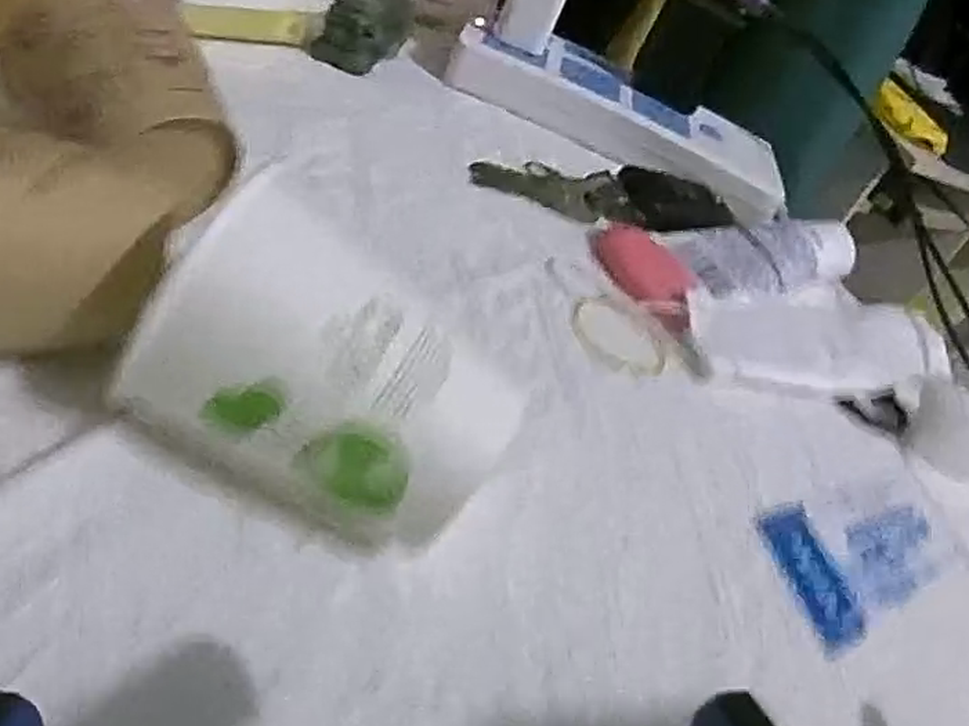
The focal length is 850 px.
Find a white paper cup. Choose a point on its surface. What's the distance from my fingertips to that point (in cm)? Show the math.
Where the fingertips would meet: pixel (361, 685), depth ≈ 13.1 cm
White paper cup: pixel (277, 354), depth ≈ 18.4 cm
Forward = object depth - fingertip depth = 18.4 - 13.1 = 5.3 cm
Right of the fingertips ≈ -1.8 cm
Down from the fingertips ≈ -5.9 cm
Total distance = √(forward² + right² + down²) = √(5.3² + (-1.8)² + (-5.9)²) = 8.1 cm
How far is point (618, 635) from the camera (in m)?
0.234
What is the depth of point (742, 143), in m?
0.429
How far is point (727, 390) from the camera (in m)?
0.321
